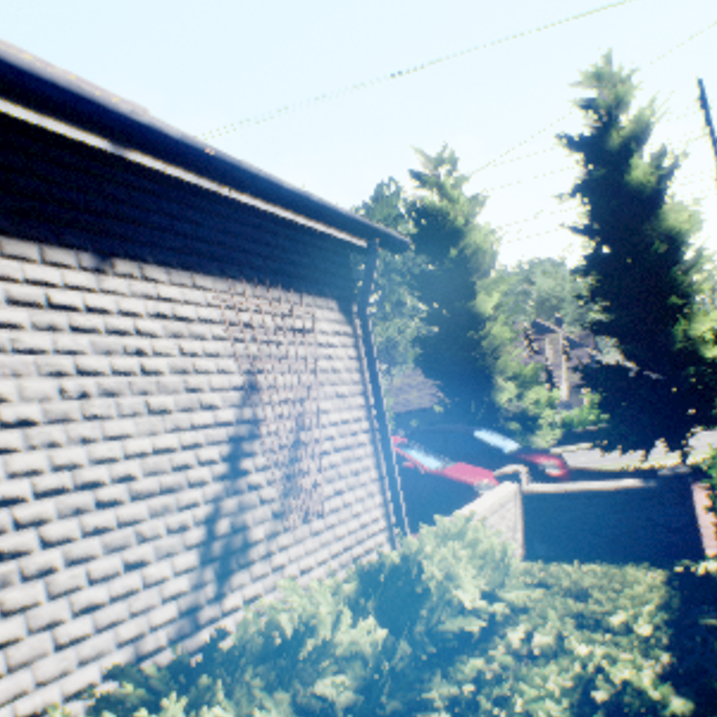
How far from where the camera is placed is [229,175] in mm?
5095

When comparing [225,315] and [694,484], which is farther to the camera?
[694,484]

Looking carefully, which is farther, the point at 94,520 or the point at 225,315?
the point at 225,315

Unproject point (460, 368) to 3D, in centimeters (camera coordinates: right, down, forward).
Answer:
(324, 28, 2357)

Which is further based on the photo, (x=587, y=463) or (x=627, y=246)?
(x=587, y=463)

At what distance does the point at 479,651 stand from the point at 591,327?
17.6 metres

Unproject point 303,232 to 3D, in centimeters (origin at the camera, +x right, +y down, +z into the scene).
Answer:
(-47, -112, 677)

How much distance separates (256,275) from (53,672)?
3.22 metres

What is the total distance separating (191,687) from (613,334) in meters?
20.1

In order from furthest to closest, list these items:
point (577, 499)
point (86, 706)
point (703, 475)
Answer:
point (703, 475)
point (577, 499)
point (86, 706)

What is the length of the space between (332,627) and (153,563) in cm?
105

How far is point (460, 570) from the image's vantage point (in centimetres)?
648

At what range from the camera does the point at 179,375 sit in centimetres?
482

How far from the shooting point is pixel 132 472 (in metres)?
4.26

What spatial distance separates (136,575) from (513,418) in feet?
64.9

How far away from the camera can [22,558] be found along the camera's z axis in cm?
351

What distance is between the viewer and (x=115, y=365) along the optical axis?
4.31 m

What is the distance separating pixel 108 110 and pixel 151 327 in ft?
4.19

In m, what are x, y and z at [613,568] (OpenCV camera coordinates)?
(3.57, 2.91, 10.49)

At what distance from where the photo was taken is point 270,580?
528 cm

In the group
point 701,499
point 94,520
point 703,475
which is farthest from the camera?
point 703,475

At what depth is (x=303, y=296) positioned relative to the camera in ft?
21.7

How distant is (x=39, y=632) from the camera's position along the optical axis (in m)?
3.51
